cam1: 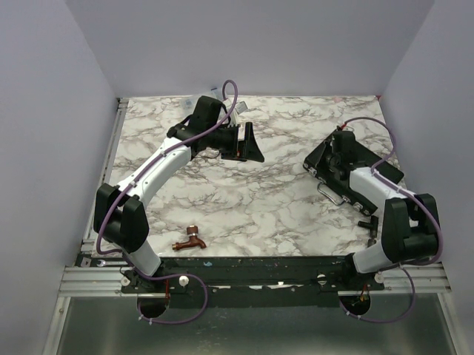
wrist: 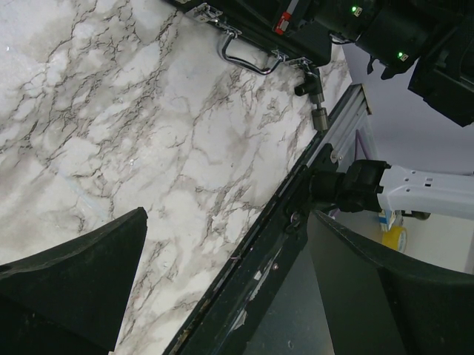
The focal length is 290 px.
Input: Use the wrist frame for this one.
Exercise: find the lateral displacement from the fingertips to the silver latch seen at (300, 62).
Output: About 10.9 centimeters to the right.
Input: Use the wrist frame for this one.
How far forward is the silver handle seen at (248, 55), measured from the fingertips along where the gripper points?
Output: That'd be 35.0 centimeters.
